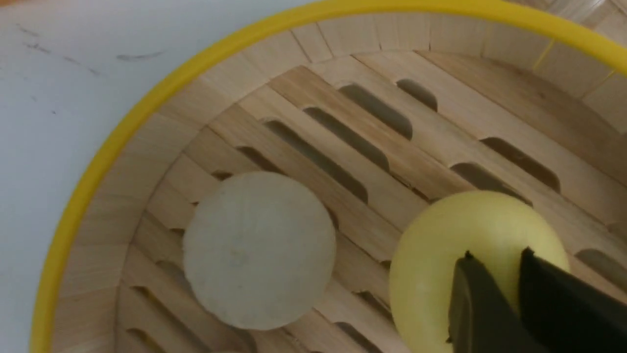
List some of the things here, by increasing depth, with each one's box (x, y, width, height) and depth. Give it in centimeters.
1. white round dough wrapper: [183, 172, 153, 158], 15.0 cm
2. bamboo steamer basket: [31, 0, 596, 353], 17.1 cm

